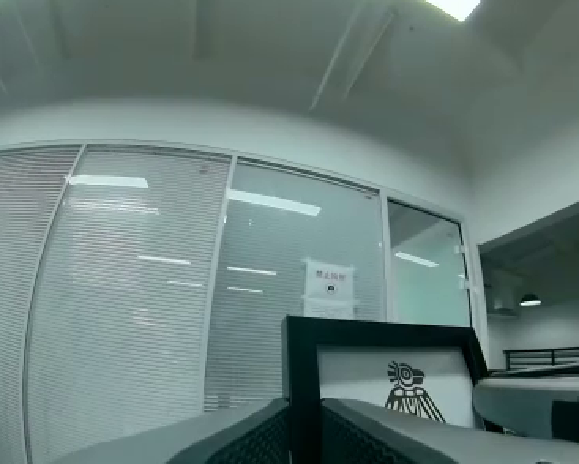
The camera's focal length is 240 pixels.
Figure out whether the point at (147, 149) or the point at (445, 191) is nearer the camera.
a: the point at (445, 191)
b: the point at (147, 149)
b: the point at (147, 149)
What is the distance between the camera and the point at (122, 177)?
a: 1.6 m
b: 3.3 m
a: 1.6 m
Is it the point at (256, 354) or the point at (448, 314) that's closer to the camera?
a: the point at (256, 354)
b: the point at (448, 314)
a: the point at (256, 354)
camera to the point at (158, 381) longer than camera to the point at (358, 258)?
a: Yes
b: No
b: No
